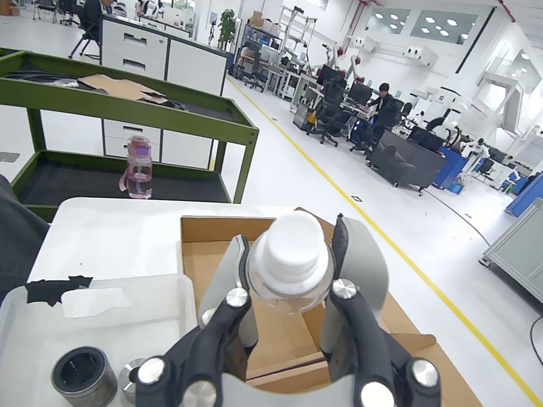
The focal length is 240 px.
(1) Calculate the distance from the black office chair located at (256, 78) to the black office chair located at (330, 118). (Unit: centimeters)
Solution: 270.6
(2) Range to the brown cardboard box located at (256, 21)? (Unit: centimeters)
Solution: 521.2
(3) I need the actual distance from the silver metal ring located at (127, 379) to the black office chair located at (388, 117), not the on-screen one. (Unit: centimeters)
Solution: 434.2
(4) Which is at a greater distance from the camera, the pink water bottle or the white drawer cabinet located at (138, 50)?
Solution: white drawer cabinet
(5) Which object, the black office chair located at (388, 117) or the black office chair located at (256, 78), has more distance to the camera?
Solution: black office chair located at (256, 78)
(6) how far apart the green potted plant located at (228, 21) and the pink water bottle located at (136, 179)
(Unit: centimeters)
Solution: 607.5
